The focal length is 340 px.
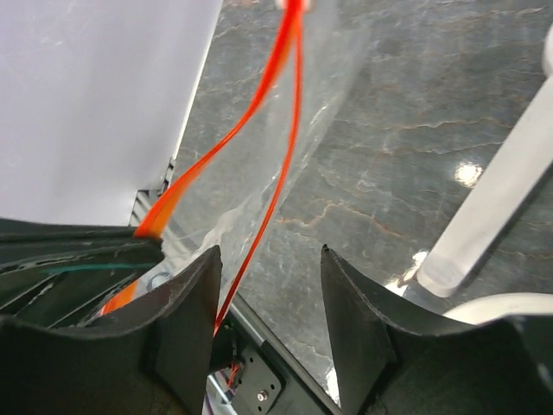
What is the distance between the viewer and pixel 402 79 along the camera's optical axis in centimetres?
29.0

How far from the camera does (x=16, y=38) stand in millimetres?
393

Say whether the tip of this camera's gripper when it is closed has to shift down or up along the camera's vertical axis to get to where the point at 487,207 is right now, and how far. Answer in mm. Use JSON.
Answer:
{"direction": "up", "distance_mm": 21}

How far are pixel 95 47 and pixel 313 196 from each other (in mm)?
358

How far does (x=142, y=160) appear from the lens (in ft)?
1.914

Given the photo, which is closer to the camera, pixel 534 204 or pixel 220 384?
pixel 534 204

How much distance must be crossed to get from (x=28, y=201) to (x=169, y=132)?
0.236m

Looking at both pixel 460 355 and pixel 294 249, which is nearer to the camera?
pixel 460 355

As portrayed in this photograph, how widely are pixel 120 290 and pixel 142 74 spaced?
17.76 inches

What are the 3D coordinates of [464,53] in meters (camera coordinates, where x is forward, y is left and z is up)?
(0.257, -0.146, 0.119)

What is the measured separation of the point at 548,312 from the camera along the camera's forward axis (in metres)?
0.160

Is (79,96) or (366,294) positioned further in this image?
(79,96)

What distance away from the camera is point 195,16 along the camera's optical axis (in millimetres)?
507

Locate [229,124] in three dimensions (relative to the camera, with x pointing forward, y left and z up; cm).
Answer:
(44.1, 5.9, 10.9)

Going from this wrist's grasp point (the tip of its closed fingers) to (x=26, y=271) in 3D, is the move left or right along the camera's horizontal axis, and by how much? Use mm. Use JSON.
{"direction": "left", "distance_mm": 86}

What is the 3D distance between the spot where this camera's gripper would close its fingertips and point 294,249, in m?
0.226

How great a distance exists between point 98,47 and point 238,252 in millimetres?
331

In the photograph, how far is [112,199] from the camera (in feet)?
1.925

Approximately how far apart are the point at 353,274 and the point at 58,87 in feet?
1.621

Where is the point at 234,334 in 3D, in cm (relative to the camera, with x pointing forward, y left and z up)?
(43.1, 5.2, -16.1)

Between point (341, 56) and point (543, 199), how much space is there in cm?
21.0

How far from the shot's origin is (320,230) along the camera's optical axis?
1.148 ft

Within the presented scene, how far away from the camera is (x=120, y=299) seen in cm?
14.9

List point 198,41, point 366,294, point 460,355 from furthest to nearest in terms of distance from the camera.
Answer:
point 198,41 → point 366,294 → point 460,355

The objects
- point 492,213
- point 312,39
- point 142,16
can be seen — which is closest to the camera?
point 492,213

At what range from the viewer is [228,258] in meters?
0.447

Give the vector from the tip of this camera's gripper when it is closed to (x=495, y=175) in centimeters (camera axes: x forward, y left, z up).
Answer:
(7.9, -15.3, 4.3)
